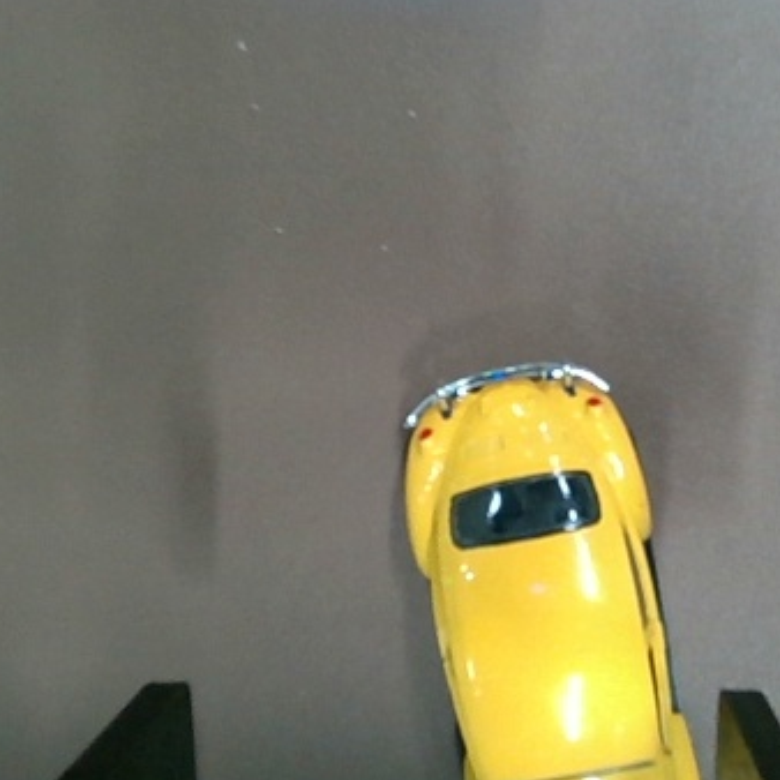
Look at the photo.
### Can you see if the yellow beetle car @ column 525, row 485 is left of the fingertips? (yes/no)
no

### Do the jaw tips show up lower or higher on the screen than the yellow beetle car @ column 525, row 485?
lower

